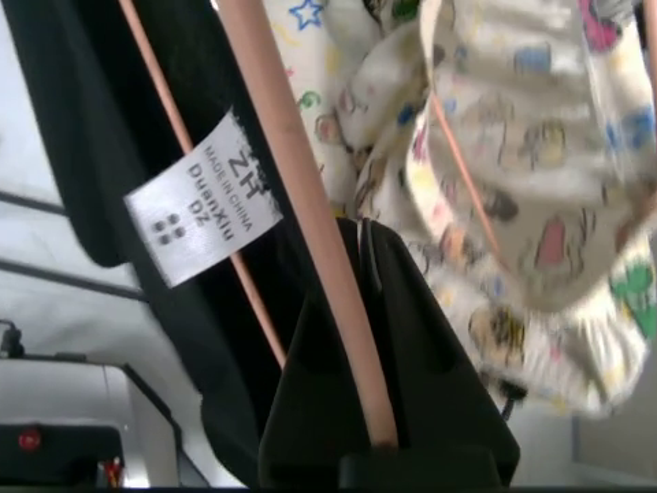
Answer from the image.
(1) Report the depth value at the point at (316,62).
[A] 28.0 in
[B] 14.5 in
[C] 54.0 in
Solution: B
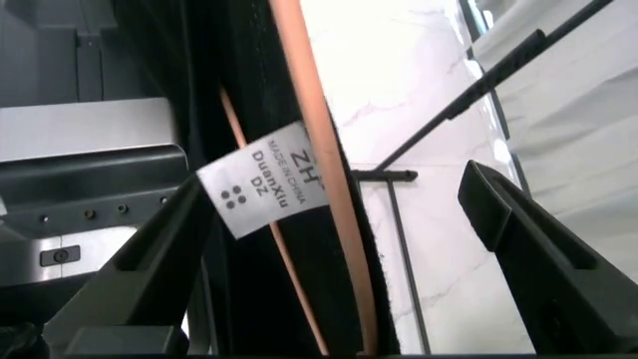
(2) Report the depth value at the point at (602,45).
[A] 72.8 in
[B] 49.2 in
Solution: B
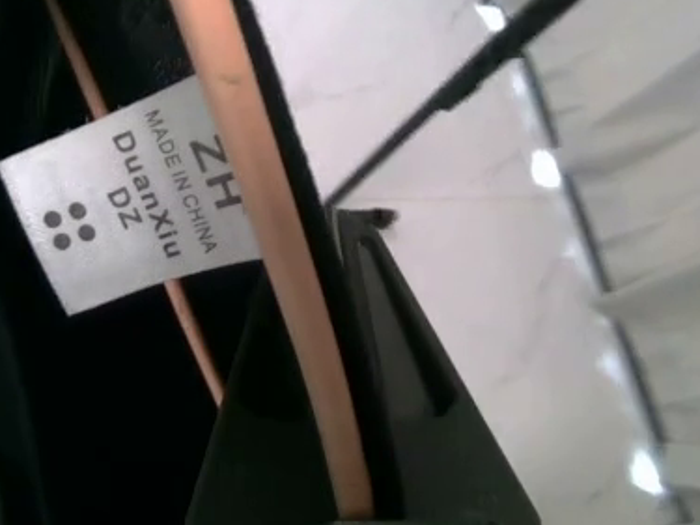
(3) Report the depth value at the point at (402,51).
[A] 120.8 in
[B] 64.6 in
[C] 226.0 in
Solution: B
